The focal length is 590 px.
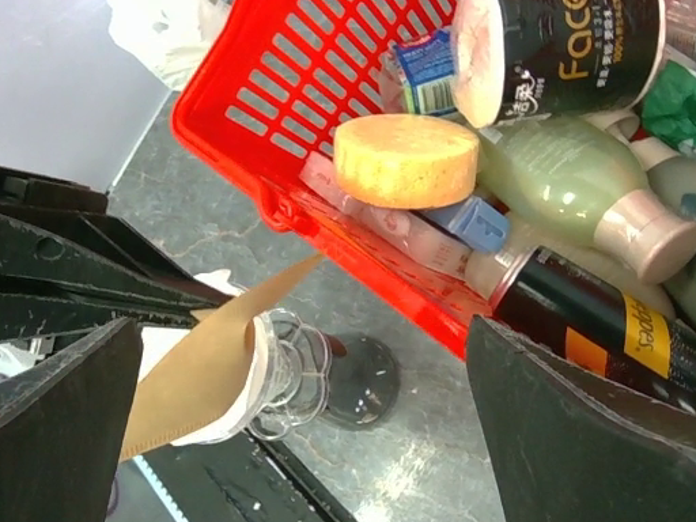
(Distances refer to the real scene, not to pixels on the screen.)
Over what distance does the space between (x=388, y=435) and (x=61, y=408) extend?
459 mm

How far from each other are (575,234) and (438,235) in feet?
0.302

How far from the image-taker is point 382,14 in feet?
1.579

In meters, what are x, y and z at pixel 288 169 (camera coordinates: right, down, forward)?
(-0.050, -0.076, 0.485)

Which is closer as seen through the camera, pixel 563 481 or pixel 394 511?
pixel 563 481

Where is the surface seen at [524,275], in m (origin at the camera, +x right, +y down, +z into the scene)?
(0.108, 0.009, 0.370)

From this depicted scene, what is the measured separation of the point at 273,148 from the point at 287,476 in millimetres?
318

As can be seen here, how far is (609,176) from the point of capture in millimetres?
394

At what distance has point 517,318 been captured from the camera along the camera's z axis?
0.374 metres

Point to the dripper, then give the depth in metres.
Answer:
(320, 364), 0.427 metres

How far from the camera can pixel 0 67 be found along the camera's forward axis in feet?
2.325

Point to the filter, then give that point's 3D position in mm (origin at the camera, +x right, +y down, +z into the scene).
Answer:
[196,377], at (-58, 44, 219)

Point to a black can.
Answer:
(563,36)

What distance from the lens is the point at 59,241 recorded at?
0.202 meters

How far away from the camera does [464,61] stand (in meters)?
0.419

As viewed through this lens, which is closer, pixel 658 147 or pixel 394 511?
pixel 658 147

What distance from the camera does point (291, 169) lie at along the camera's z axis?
48.7 cm

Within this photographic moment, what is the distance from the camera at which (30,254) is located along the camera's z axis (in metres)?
0.195

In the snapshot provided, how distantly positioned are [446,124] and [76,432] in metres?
0.401
